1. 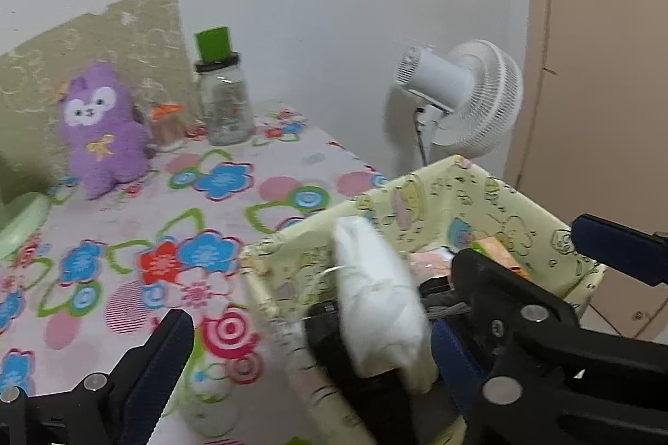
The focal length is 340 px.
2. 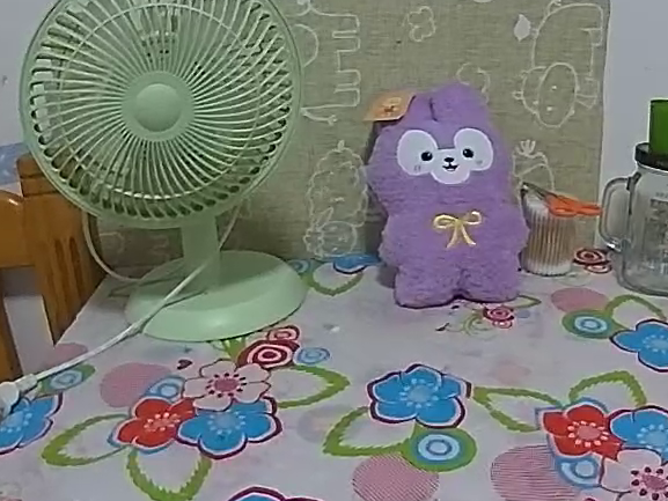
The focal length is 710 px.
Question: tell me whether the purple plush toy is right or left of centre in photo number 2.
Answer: right

